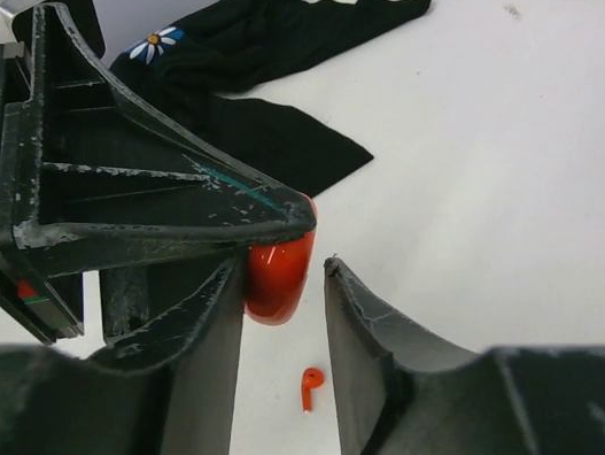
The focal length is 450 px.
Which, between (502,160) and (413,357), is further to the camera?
(502,160)

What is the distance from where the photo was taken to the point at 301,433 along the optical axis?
330 mm

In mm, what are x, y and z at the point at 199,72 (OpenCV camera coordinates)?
(-132, -197, 563)

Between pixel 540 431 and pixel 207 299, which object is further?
pixel 207 299

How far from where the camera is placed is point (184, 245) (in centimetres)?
12.4

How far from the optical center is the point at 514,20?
1.587ft

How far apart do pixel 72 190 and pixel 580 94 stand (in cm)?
43.3

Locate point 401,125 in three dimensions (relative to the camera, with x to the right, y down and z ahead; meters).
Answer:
(0.101, -0.105, 0.461)

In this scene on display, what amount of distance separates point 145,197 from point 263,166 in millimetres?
350

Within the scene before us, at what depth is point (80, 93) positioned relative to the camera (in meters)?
0.142

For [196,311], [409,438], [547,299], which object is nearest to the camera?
[409,438]

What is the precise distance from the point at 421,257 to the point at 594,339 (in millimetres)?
128

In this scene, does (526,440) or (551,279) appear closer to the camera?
(526,440)

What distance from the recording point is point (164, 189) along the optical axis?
0.134 metres

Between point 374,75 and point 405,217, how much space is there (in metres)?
0.206

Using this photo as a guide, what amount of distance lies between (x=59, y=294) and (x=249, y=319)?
0.277 metres

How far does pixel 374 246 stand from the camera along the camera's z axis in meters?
0.394

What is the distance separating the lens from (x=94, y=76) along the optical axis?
14.5cm

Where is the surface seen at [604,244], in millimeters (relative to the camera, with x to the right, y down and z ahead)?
(218, 12, 327)

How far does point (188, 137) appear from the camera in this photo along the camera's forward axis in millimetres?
143

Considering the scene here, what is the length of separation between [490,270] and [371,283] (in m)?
0.093

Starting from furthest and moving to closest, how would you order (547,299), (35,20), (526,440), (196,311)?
(547,299) > (35,20) > (196,311) > (526,440)

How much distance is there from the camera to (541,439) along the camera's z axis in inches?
1.23
